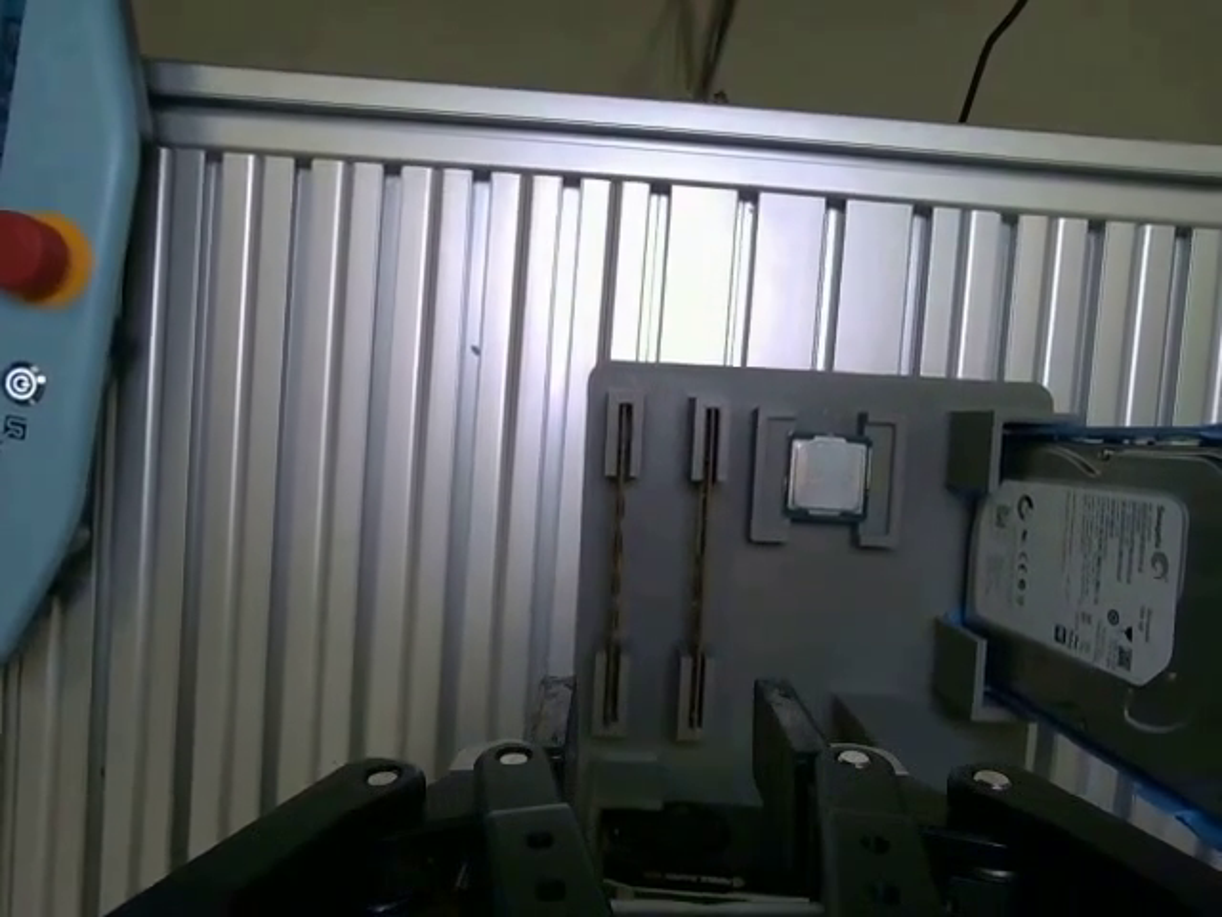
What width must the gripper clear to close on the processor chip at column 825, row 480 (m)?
About 0.034 meters.
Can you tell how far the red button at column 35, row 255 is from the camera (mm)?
About 276 millimeters.
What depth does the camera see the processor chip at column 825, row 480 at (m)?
About 0.320 meters.
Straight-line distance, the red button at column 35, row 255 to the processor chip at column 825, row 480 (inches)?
About 12.5 inches.
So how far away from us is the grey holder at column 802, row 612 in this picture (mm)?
About 335 millimeters.
